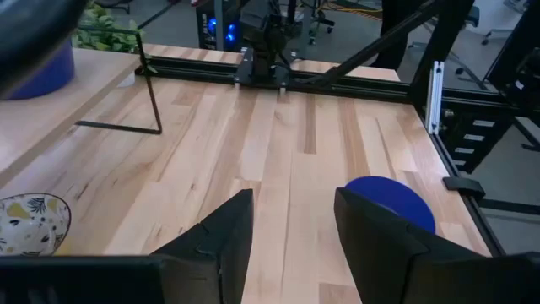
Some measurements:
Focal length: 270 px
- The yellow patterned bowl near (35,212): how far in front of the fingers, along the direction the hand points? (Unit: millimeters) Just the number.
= 188
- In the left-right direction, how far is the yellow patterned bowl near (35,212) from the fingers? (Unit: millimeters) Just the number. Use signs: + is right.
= -300
